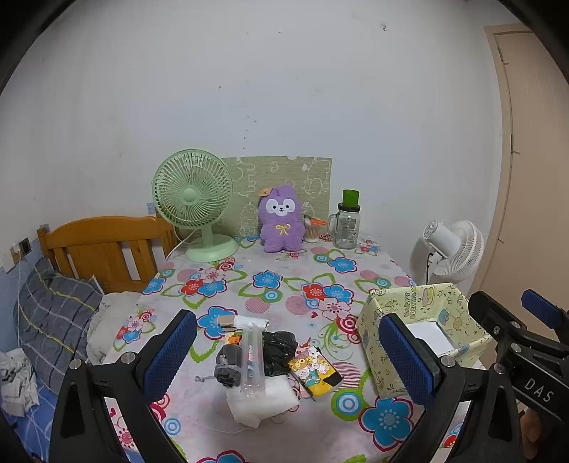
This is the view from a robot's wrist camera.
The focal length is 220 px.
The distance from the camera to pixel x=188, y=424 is 20.5 cm.
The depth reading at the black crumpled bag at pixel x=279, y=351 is 28.8 cm.
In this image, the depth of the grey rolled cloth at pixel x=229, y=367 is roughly 25.5 cm.
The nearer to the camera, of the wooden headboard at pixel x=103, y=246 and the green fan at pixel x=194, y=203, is the green fan.
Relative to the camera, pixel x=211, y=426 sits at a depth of 20.9 cm.
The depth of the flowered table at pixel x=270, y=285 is 52.0 cm.
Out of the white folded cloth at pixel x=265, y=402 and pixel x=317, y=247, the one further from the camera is pixel x=317, y=247.
